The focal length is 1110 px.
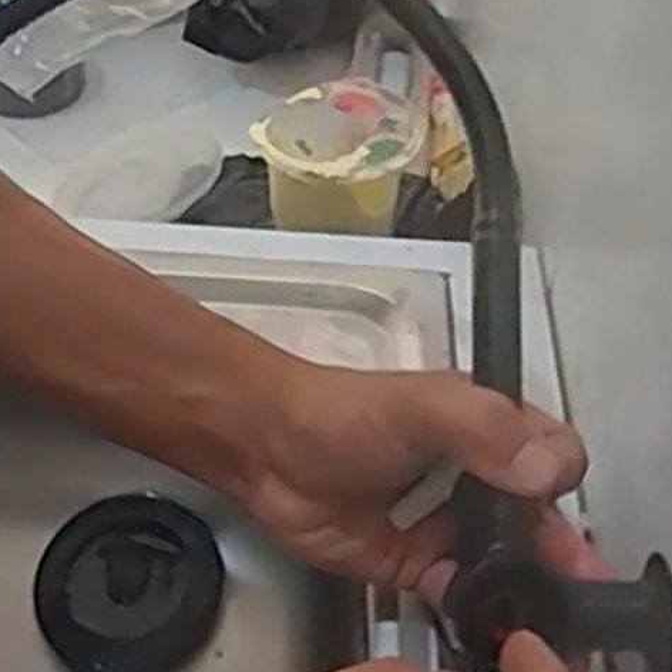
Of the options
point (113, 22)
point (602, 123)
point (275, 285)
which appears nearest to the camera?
point (275, 285)

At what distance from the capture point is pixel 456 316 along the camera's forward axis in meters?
0.543

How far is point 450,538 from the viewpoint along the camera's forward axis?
413mm

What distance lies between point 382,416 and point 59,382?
122 mm

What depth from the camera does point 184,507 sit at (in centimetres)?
57.8

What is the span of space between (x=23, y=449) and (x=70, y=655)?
0.103 metres

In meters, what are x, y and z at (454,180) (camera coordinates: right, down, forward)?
(0.088, -0.115, 0.805)

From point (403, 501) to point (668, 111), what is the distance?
59.4 cm

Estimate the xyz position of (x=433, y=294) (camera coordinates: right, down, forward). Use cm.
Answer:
(4.8, -2.1, 54.8)

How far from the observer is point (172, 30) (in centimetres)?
95.1

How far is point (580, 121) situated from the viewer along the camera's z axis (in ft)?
3.072

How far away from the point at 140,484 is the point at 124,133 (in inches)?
13.89

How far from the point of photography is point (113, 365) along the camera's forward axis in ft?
1.316

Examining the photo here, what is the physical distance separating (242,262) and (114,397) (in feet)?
0.522

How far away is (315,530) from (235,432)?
1.80 inches

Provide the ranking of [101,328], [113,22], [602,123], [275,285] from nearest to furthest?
[101,328], [275,285], [113,22], [602,123]

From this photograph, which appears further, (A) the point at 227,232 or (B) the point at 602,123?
(B) the point at 602,123

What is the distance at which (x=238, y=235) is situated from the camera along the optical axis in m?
0.565

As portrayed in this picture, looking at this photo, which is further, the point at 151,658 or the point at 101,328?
the point at 151,658

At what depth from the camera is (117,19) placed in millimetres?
806

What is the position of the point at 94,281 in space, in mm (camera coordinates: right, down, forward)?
(-89, -21, 408)

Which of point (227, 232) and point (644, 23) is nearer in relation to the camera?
point (227, 232)

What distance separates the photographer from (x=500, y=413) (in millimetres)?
362
